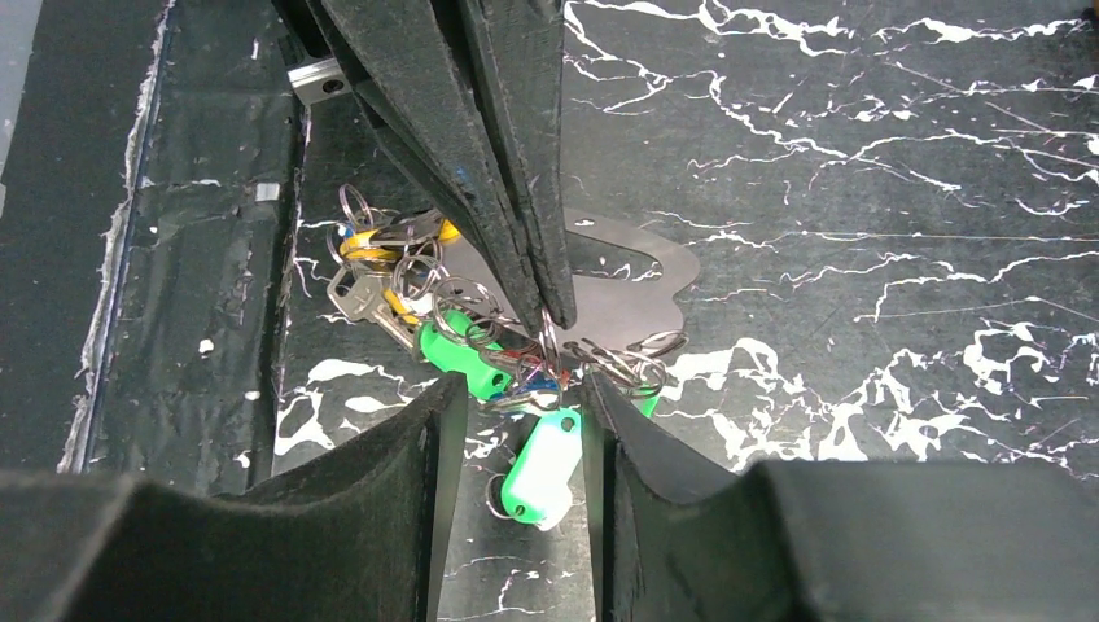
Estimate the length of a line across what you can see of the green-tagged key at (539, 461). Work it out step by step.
Actual size ≈ 2.3 cm
Edges: (520, 451), (570, 479)
Size in pixels = √((570 − 520)² + (479 − 451)²) = 57 px
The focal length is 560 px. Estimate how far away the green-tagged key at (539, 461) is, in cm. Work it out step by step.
Depth = focal length × actual size / size in pixels = 560 × 2.3 / 57 = 22.6 cm
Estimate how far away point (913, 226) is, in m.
0.278
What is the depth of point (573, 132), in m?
0.276
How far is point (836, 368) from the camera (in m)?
0.254
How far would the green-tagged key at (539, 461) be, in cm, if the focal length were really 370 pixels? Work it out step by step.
Depth = focal length × actual size / size in pixels = 370 × 2.3 / 57 = 14.9 cm
